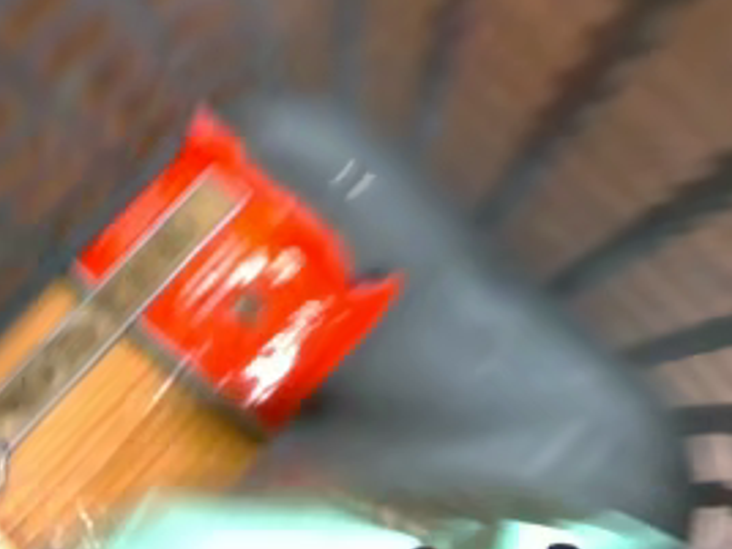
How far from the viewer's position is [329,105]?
318mm

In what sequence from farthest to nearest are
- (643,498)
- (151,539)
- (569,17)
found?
(643,498) → (151,539) → (569,17)

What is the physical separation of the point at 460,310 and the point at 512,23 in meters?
0.142

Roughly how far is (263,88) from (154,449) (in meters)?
0.129

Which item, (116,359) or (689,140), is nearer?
(689,140)

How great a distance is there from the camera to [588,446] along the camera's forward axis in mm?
304

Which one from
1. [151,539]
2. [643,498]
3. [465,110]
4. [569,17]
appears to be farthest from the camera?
[643,498]

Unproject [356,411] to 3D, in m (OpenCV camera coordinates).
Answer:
(-0.002, 0.047, 0.308)

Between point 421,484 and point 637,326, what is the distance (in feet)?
0.311

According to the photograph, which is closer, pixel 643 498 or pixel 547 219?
pixel 547 219

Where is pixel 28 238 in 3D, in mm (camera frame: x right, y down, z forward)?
(-102, -11, 287)

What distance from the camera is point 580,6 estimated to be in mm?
161

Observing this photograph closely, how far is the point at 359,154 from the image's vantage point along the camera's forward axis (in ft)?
1.049

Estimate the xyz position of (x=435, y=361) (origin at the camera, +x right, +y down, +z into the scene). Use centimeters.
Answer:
(2.5, 3.1, 31.1)

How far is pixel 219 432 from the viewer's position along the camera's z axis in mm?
287

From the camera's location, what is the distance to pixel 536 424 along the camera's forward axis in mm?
307

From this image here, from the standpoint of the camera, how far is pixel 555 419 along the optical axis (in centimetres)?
30.7

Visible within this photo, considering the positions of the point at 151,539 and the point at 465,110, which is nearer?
the point at 465,110

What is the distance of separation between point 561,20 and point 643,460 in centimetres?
18.4

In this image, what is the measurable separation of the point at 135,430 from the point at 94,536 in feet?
0.108

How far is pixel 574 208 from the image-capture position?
0.773 feet

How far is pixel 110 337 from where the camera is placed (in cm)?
28.2

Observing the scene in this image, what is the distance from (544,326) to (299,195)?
3.87 inches
